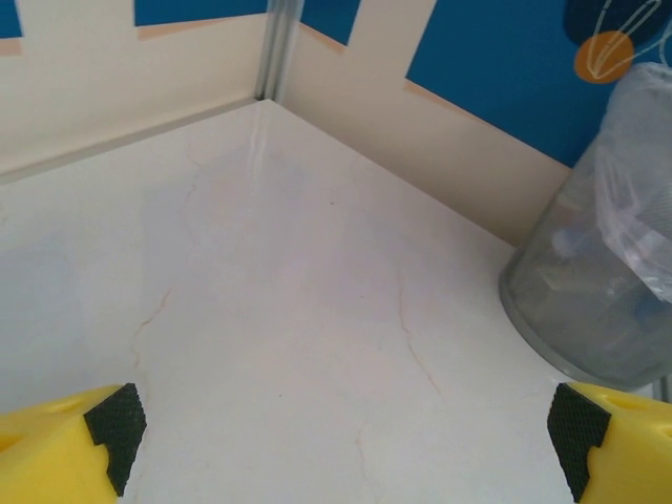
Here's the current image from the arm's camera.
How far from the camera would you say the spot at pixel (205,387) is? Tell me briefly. Along the camera's viewing axis, the spot at pixel (205,387) is 33.8 centimetres out.
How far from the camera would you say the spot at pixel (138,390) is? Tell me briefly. Along the camera's viewing axis, the spot at pixel (138,390) is 32.1 centimetres out.
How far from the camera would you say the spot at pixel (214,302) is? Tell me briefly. Along the camera's viewing axis, the spot at pixel (214,302) is 39.9 centimetres out.
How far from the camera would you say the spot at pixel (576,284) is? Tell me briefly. Along the camera's viewing axis, the spot at pixel (576,284) is 43.5 centimetres out.
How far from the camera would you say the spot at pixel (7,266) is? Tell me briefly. Along the camera's viewing axis, the spot at pixel (7,266) is 36.3 centimetres out.
